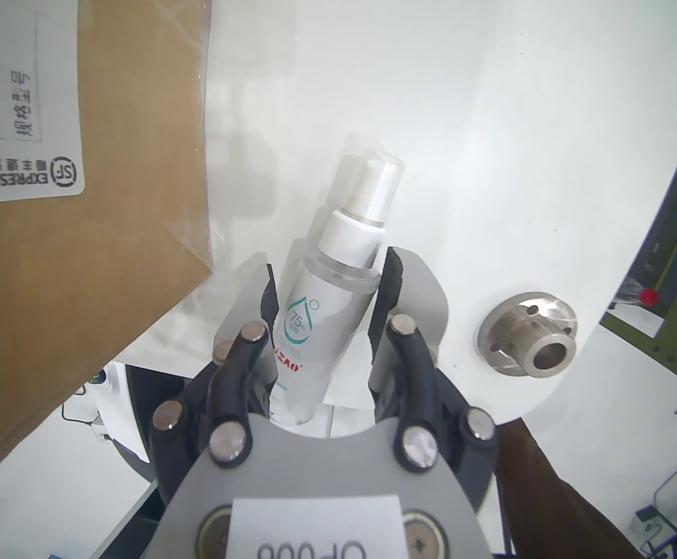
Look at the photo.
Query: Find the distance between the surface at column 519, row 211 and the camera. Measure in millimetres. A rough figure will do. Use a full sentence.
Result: The distance between the camera and the surface at column 519, row 211 comes out to 126 mm.
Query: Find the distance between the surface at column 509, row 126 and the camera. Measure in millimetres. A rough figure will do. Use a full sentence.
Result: The distance between the camera and the surface at column 509, row 126 comes out to 113 mm.
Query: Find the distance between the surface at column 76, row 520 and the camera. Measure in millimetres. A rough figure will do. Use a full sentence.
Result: The distance between the camera and the surface at column 76, row 520 comes out to 1245 mm.
